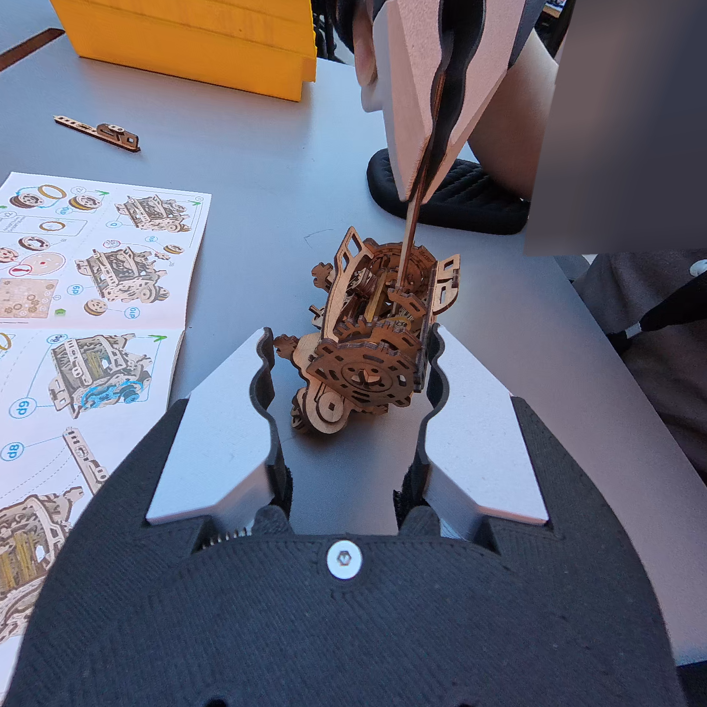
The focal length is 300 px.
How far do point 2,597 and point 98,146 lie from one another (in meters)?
0.336

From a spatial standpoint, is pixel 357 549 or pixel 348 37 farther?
pixel 348 37

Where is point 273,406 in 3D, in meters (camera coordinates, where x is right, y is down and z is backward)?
(-0.046, 0.031, -0.170)

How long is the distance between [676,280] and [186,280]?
1.168ft

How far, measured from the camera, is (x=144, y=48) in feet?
1.161

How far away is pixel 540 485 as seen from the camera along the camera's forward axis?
0.065m

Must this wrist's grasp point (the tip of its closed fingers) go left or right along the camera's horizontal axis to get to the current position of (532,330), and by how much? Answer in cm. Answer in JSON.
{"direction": "right", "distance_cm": 15.2}

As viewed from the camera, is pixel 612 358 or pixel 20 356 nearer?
pixel 20 356

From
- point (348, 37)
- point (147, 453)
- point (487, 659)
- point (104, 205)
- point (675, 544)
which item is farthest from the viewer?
point (104, 205)

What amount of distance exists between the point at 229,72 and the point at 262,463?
513 millimetres

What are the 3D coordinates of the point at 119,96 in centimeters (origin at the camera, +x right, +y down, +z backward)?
(-25.8, -28.3, -32.6)

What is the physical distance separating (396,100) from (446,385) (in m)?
0.116

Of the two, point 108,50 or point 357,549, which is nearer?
point 357,549

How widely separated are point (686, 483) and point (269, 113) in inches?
21.28

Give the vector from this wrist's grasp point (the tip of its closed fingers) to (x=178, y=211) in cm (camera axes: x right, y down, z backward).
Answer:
(-14.3, -10.2, -9.1)

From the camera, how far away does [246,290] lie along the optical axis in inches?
8.38

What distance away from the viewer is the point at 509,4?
4.74 inches

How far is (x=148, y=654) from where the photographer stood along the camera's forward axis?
41mm

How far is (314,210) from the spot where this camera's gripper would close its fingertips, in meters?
0.183

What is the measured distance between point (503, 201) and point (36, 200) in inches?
16.49

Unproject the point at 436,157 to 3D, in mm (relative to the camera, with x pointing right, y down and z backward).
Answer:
(37, -87, -132)

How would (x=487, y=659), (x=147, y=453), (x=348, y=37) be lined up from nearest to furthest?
(x=487, y=659), (x=147, y=453), (x=348, y=37)

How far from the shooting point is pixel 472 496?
0.063m

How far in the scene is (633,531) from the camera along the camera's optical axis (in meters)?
0.172

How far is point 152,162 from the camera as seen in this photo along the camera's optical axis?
10.77 inches

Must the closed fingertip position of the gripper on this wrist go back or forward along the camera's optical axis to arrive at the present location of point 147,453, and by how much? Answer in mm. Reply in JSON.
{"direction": "back", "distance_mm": 80}

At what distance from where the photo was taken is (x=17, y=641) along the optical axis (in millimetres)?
105
